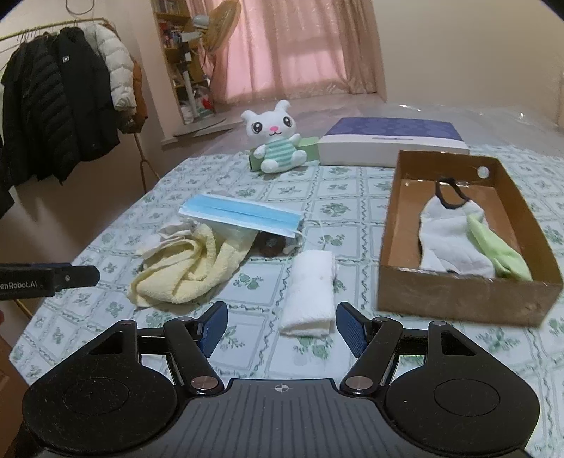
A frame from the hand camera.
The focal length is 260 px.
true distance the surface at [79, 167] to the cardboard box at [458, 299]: 1622 millimeters
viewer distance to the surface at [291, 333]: 264 millimeters
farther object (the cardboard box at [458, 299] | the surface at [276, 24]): The surface at [276, 24]
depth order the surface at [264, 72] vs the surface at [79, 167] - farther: The surface at [264, 72]
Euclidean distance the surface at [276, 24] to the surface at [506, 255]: 2218 millimeters
